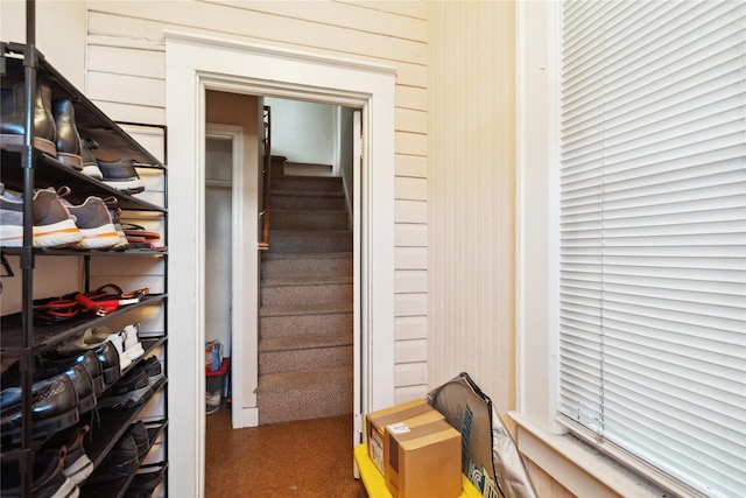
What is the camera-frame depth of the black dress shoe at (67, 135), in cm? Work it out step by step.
Edges: (64, 99), (71, 167)
Real size across the view ≈ 17.0 cm
Apparent size = √((71 - 64)² + (167 - 99)²) = 68 px
Focal length ≈ 330 px
Distance = focal length · real size / apparent size = 330 · 17.0 / 68 = 82.5 cm
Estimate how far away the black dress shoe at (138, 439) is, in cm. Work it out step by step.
Edges: (132, 423), (145, 454)
Real size across the view ≈ 12.5 cm
Apparent size = √((145 - 132)² + (454 - 423)²) = 34 px
Distance = focal length · real size / apparent size = 330 · 12.5 / 34 = 121.3 cm
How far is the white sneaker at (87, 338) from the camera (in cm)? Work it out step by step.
Edges: (59, 352), (108, 328)
Real size across the view ≈ 18.6 cm
Apparent size = √((108 - 59)² + (352 - 328)²) = 55 px
Distance = focal length · real size / apparent size = 330 · 18.6 / 55 = 111.6 cm
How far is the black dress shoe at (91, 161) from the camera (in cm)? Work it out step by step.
Edges: (92, 139), (92, 177)
Real size across the view ≈ 11.2 cm
Apparent size = 177 - 139 = 38 px
Distance = focal length · real size / apparent size = 330 · 11.2 / 38 = 97.3 cm
